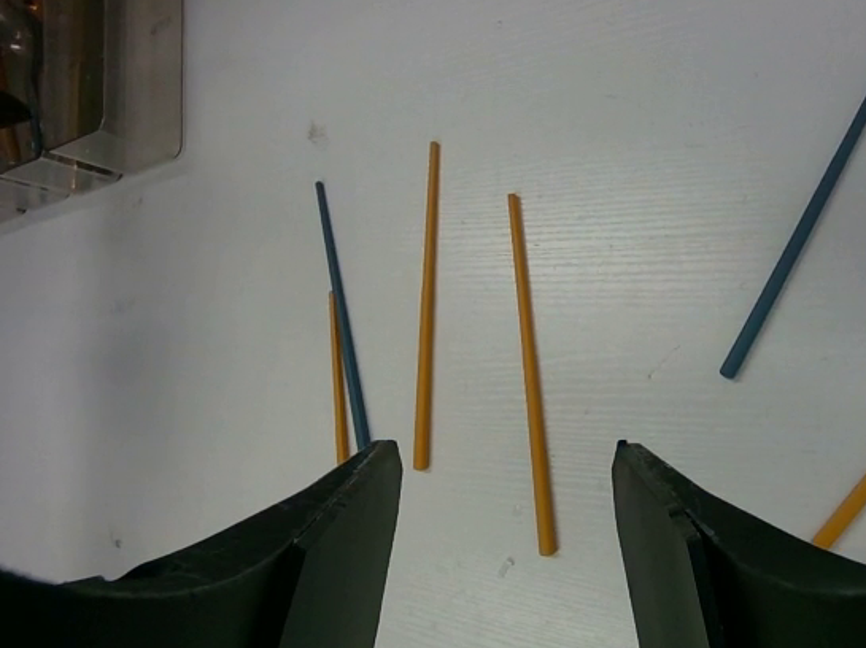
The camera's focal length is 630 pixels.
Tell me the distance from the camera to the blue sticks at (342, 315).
It's about 384 mm away.

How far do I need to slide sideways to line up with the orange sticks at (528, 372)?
It's 12 mm right.

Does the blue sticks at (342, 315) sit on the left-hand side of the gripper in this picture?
yes

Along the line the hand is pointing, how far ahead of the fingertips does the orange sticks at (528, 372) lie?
It's 126 mm.

